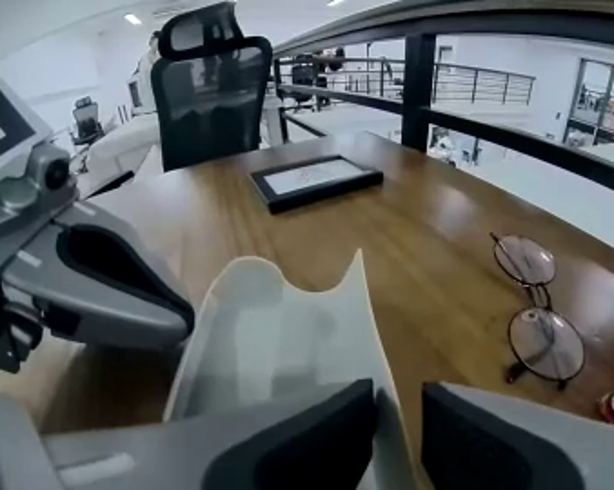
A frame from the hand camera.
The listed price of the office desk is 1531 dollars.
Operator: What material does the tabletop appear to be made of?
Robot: Brown wood
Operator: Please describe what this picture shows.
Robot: The picture shows robotic grippers around a pale, curved-edged object above a wooden table that holds a pair of eyeglasses and a dark-framed rectangular item, with an office chair and railings in the background.
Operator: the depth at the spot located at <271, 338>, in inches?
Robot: Roughly 6.7 in.
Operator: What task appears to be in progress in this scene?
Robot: Handling a pale, curved-edged object with grippers
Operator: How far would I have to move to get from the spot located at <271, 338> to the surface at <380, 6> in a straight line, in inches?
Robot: It comes to 27.1 in.
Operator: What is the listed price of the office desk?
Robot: The listed price of the office desk is 1531 dollars.
